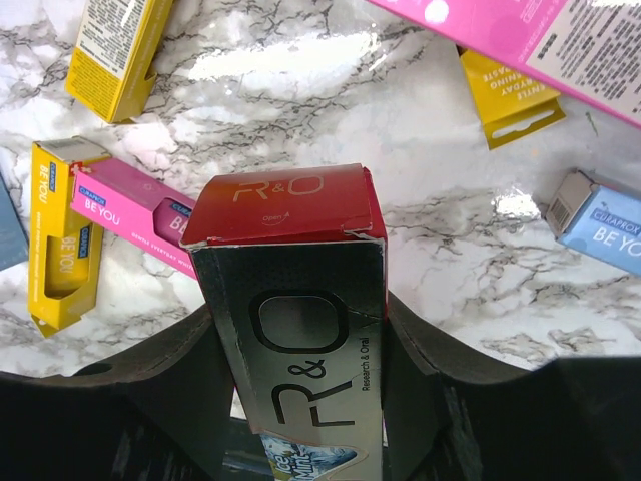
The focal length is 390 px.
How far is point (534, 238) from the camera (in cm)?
22.9
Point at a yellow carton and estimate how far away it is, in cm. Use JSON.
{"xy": [112, 74], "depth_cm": 22.9}
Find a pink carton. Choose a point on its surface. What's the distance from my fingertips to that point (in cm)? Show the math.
Where the fingertips would meet: pixel (307, 294), depth ~ 14.9 cm
Pink carton: pixel (134, 205), depth ~ 25.9 cm
Ahead = object depth - fingertip depth = 25.9 - 14.9 = 11.0 cm
Right of the fingertips ~ -11.9 cm
Down from the fingertips ~ -4.4 cm
Distance = sqrt(ahead**2 + right**2 + down**2) = sqrt(11.0**2 + (-11.9)**2 + (-4.4)**2) = 16.8 cm
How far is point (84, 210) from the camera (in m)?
0.272
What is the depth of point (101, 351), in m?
0.390
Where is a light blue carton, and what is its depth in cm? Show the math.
Position in the image: (593, 215)
Edges: (589, 254), (617, 185)
Apparent size = sqrt((617 - 589)**2 + (254 - 185)**2) = 74 px
True size ~ 3.4 cm
Depth = focal length * true size / apparent size = 390 * 3.4 / 74 = 17.9 cm
